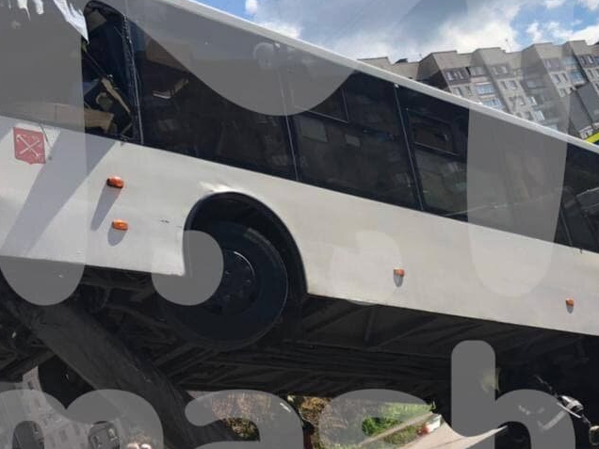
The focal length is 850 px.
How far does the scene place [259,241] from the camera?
6.37 metres

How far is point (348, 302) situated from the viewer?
272 inches

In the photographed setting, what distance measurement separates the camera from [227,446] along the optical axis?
6.27m

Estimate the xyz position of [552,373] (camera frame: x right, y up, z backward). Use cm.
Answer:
(331, -195, -1118)

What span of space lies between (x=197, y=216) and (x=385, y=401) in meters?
6.23

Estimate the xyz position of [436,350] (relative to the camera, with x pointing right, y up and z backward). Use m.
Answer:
(1.53, -1.41, -9.50)

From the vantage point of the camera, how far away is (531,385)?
10331 mm

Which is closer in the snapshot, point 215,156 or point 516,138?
point 215,156

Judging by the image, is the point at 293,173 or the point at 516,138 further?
the point at 516,138

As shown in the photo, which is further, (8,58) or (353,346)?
(353,346)

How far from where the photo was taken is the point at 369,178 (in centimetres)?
769

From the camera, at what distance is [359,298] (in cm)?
693

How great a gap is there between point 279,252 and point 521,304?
375 centimetres

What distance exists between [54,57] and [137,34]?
2.42 ft

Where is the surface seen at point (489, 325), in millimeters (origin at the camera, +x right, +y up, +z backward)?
(1968, -1048, -8850)

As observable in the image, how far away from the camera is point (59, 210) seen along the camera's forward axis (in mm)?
5228

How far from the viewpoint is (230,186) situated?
6294 mm

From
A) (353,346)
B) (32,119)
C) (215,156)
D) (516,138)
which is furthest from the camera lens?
(516,138)

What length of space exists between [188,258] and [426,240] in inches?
116

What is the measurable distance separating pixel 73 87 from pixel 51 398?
3.10 m

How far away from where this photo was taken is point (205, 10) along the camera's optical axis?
678 centimetres

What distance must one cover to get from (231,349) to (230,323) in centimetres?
28

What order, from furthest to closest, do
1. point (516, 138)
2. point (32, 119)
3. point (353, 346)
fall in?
point (516, 138), point (353, 346), point (32, 119)
